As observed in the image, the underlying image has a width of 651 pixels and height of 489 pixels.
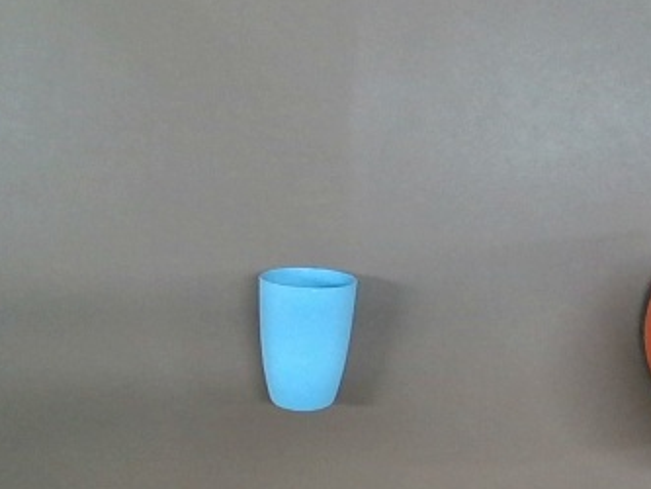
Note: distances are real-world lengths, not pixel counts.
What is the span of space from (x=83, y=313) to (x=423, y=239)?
305mm

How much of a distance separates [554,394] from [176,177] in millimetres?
375

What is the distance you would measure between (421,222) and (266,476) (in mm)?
267

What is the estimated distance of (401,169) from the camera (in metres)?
0.641

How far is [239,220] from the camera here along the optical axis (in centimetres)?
66.6

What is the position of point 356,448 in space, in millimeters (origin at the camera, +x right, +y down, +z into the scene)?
(28, 182, 669)

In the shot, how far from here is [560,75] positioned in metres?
0.614

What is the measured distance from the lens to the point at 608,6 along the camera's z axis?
603mm

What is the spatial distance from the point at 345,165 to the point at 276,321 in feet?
0.476

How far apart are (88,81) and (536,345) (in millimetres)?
441

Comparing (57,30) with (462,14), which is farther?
(57,30)

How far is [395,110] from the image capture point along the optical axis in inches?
25.07

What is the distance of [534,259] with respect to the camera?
0.631 m

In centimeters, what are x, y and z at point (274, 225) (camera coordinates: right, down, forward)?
(-4.2, -1.5, 66.2)

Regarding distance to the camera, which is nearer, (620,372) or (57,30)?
(620,372)

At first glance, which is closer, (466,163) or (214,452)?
(466,163)

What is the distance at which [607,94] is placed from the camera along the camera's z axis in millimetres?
609

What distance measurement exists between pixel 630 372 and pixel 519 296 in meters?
0.119

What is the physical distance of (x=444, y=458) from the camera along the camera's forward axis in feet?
2.159

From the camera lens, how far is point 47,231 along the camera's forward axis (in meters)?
0.691

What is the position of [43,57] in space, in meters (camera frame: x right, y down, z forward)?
(-0.233, -0.156, 0.676)
